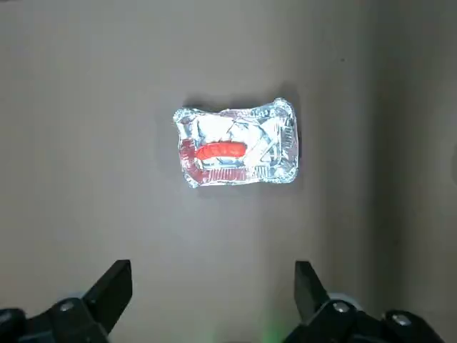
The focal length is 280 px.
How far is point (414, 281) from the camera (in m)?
0.604
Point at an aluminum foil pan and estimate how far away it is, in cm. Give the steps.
Pixel: (248, 146)
Edge pixels: (179, 151), (297, 138)
Apparent span = √((297 − 179)² + (151 − 138)²) = 119 px
Physical span ≈ 22.7 cm
Depth = focal length × physical span / apparent span = 280 × 22.7 / 119 = 53.4 cm
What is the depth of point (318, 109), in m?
0.536
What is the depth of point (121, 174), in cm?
59.7
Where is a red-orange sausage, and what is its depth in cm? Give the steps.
Pixel: (218, 149)
Edge pixels: (196, 151), (246, 148)
Apparent span = √((246 − 196)² + (151 − 148)²) = 50 px
Physical span ≈ 10.1 cm
Depth = focal length × physical span / apparent span = 280 × 10.1 / 50 = 56.6 cm
